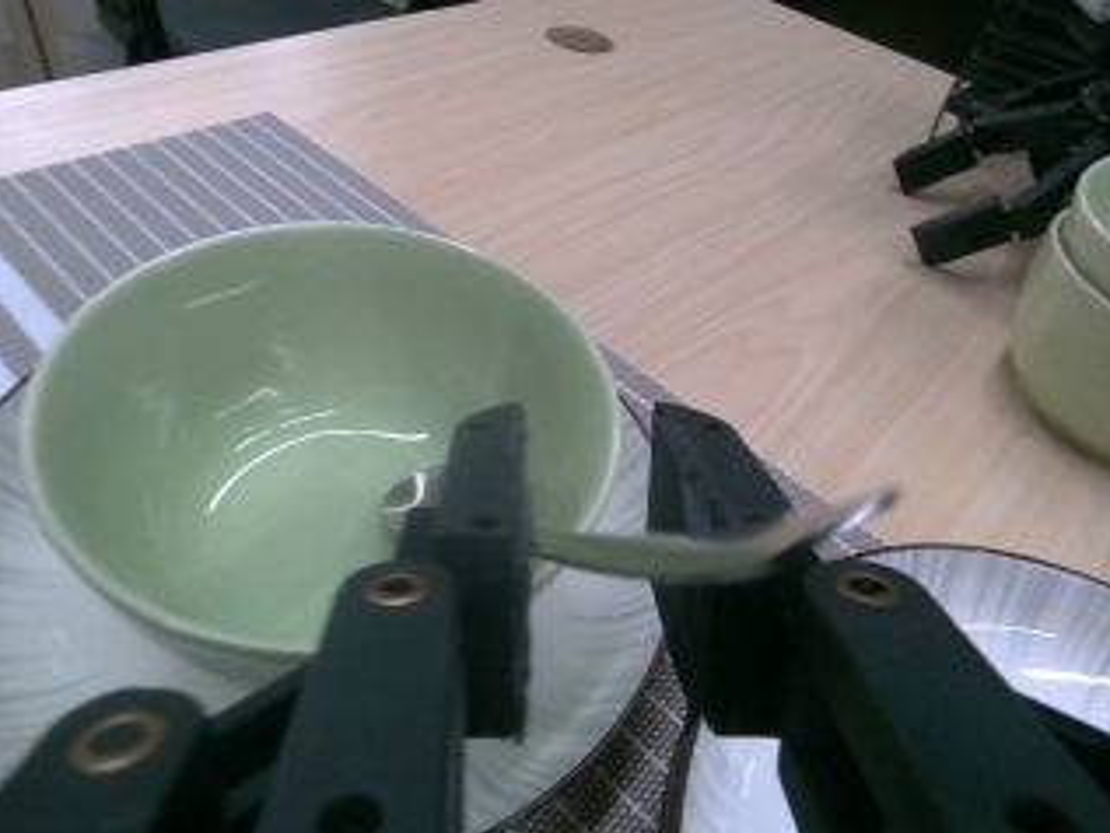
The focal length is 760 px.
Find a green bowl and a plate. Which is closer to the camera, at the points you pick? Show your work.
Green bowl: pixel (264, 376), depth ≈ 20.9 cm
Plate: pixel (26, 645), depth ≈ 17.3 cm
Comparison: 17.3 < 20.9
Closer: plate
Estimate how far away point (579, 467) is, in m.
0.174
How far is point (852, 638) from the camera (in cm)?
6.3
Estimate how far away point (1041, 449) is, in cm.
29.7
